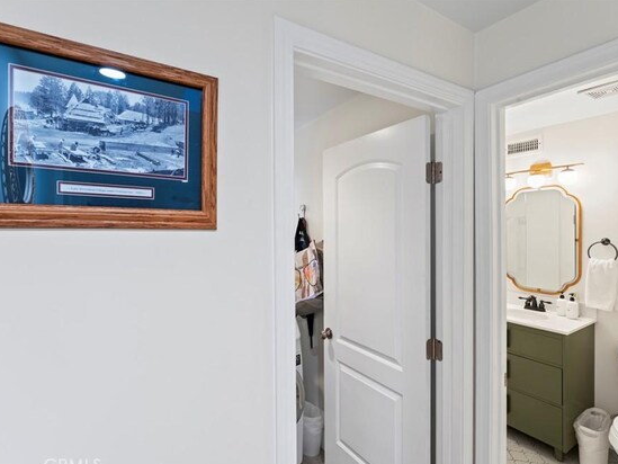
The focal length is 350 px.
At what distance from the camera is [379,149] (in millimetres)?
1720

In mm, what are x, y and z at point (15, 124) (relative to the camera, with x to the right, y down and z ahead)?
(-549, -201, 676)

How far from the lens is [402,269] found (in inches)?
62.8

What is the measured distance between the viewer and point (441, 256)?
148cm

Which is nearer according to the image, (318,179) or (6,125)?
(6,125)

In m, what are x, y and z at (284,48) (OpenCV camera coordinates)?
(-0.07, -0.50, 0.98)

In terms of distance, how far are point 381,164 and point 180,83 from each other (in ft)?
3.60

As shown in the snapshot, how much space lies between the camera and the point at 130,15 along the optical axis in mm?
792

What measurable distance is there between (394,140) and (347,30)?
0.63 meters

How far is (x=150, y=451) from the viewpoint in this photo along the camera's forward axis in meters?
0.81

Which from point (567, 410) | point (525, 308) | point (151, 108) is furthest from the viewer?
point (525, 308)

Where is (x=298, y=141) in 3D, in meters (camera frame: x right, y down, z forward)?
(-0.08, -0.73, 2.83)

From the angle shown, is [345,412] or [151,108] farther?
[345,412]

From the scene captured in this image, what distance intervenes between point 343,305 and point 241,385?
3.62 feet

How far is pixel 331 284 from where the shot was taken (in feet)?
6.78

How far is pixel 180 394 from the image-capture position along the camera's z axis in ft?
2.77

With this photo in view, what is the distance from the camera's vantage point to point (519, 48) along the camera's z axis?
51.7 inches

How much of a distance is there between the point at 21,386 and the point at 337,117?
208 cm

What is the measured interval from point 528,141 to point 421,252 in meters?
2.11

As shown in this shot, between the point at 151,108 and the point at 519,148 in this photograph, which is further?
the point at 519,148

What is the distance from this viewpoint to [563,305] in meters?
2.60

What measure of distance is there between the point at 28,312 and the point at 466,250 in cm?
139

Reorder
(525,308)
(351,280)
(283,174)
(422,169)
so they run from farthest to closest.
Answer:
(525,308), (351,280), (422,169), (283,174)
